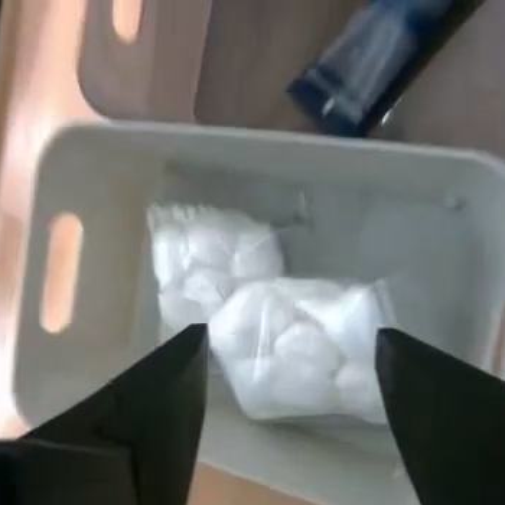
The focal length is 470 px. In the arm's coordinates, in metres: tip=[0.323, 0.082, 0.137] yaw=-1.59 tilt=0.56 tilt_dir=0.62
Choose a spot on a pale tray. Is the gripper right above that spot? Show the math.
Pale tray: at (74, 188)
Going straight down, the gripper lands at: (356, 327)
Offset right in the image ≈ -0.120 m
Offset up in the image ≈ 0.065 m
Image right, in the arm's axes = (cos(yaw), sin(yaw)) = (cos(-1.59), sin(-1.59)) = (-0.019, -1.000)
Image up, in the arm's axes = (-sin(yaw), cos(yaw)) = (1.000, -0.019)
Move = offset right × image right + offset up × image up = -0.120 × (-0.019, -1.000) + 0.065 × (1.000, -0.019) = (0.067, 0.119) m
Goal = tip + move = (0.323, 0.082) + (0.067, 0.119) = (0.390, 0.201) m
Distance to move = √(0.067² + 0.119²) = 0.137 m
Lined up (within 0.02 m)? 0.137 ≥ 0.02, so no
